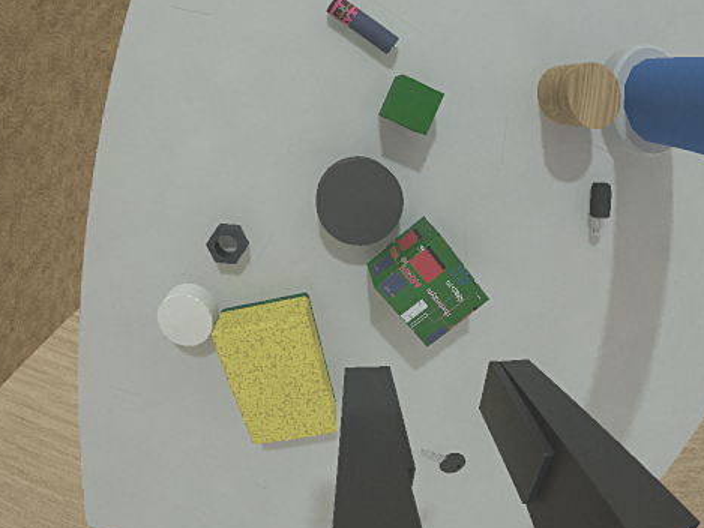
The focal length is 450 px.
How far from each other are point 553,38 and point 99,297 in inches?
16.11

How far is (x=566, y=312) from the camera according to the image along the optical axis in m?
0.362

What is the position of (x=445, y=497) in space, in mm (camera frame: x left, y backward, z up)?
(-103, -430, -248)

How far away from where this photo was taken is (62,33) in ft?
1.656

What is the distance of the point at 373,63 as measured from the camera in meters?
0.284

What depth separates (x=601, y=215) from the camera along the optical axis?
0.318 metres

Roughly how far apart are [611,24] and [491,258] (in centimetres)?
21.6

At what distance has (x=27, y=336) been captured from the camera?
2.133ft

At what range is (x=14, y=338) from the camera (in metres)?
0.601

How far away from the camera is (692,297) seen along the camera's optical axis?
1.220 ft

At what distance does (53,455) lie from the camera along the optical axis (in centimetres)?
148.2

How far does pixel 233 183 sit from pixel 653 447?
0.561 meters

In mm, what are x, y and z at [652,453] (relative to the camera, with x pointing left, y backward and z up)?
(-384, -447, -237)
